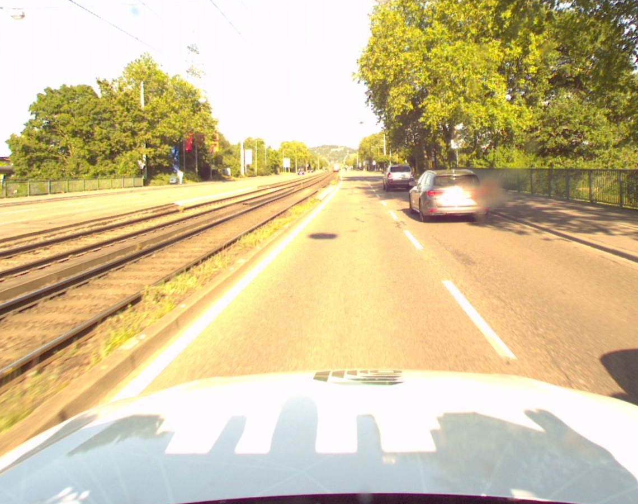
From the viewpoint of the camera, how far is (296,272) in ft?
26.6

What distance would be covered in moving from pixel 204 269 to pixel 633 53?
1909cm

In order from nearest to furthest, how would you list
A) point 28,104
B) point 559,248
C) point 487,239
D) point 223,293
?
1. point 223,293
2. point 559,248
3. point 487,239
4. point 28,104

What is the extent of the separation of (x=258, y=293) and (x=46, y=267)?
4792mm

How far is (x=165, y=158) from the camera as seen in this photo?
63640mm

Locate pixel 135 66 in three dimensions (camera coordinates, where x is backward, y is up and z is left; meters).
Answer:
(-63.93, 22.03, 21.79)

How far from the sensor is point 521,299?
6225 millimetres

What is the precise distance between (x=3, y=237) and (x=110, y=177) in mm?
42875

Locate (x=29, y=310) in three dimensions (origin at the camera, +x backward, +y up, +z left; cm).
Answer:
(-748, -70, 371)

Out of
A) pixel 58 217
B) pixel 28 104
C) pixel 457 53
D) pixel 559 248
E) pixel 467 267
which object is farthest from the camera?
pixel 28 104

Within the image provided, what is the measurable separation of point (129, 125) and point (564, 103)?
50105 mm

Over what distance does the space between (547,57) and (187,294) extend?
148 ft

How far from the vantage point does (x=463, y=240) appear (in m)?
10.9

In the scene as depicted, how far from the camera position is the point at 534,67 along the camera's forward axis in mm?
41991

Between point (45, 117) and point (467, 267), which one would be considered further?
point (45, 117)

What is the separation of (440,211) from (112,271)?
765 cm

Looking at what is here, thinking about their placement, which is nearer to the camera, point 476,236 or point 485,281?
point 485,281

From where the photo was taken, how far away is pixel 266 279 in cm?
771

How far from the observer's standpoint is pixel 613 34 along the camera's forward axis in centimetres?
1852

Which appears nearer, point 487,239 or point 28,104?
point 487,239

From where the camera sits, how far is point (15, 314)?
23.6ft

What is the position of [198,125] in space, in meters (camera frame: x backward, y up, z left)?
(-63.91, 14.91, 14.14)

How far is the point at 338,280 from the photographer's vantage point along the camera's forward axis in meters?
7.51
